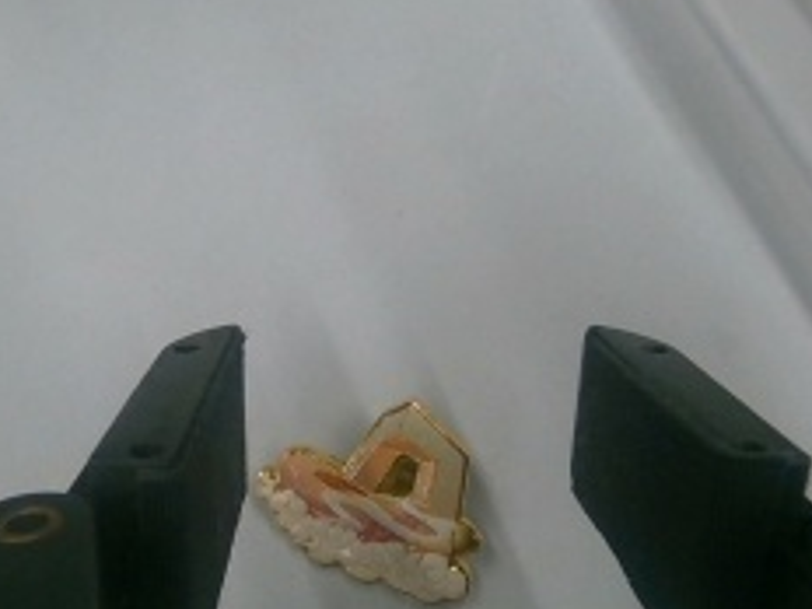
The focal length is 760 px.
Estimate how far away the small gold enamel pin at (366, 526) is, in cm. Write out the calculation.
Physical size ≈ 2.9 cm
Endpoints: (304, 552), (463, 487)
Size in pixels = √((463 - 304)² + (552 - 487)²) = 172 px
Distance = focal length × physical size / size in pixels = 760 × 2.9 / 172 = 12.8 cm
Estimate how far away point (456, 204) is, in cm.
14.9
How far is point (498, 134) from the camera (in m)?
0.153
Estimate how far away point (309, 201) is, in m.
0.150
